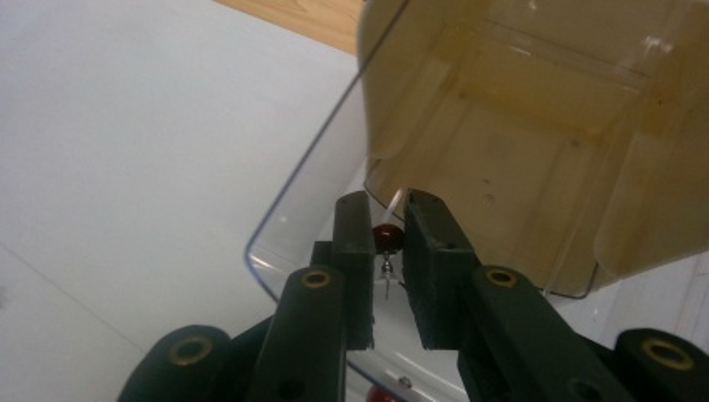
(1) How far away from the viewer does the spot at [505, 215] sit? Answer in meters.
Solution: 0.254 metres or so.
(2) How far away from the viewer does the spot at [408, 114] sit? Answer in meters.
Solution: 0.187 metres or so.
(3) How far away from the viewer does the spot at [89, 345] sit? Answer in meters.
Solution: 0.241 metres or so.
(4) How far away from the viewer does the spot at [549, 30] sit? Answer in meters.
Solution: 0.237 metres or so.
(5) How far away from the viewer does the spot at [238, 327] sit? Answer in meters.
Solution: 0.244 metres or so.
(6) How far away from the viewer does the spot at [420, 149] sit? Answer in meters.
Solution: 0.278 metres or so.
